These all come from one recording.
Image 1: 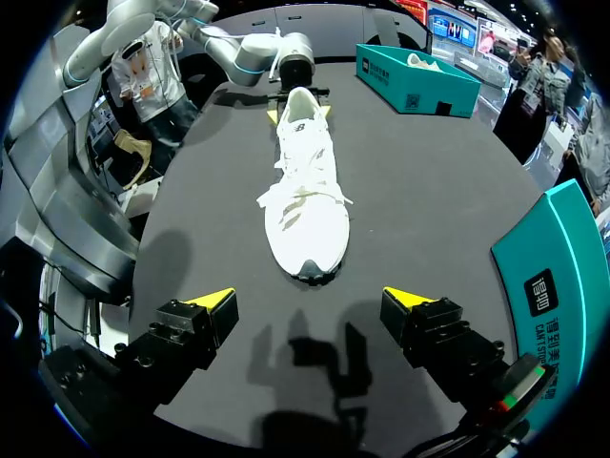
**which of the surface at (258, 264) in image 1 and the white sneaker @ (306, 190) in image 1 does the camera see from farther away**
The surface at (258, 264) in image 1

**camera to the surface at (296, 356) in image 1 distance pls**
0.19 meters

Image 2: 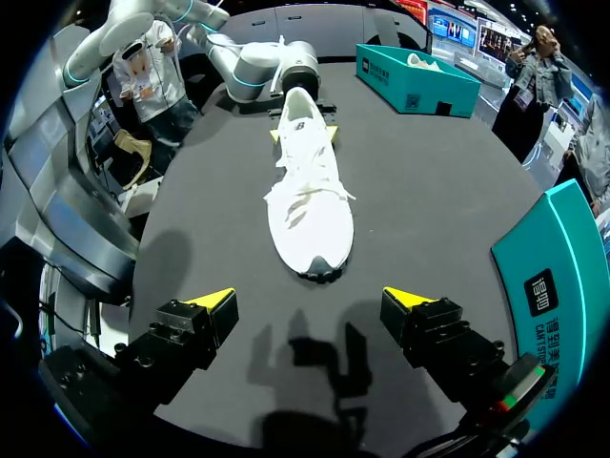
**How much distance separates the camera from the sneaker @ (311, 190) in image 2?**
0.22 meters

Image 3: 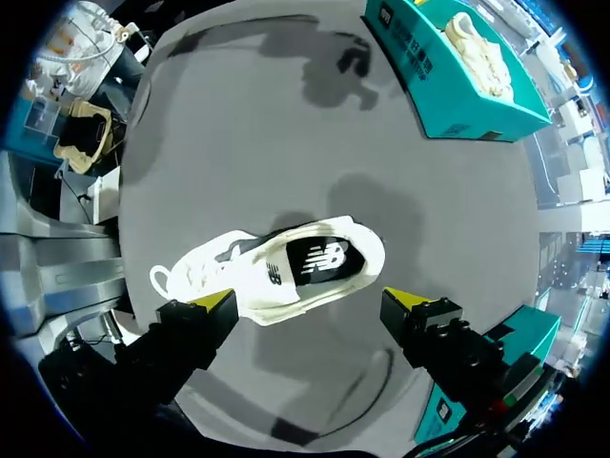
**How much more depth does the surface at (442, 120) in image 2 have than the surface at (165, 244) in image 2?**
0.14 meters

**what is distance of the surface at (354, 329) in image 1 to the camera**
0.20 meters

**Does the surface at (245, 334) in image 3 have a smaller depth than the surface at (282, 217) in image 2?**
No

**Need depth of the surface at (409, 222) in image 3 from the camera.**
0.27 meters

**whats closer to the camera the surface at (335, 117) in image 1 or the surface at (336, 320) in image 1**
The surface at (336, 320) in image 1

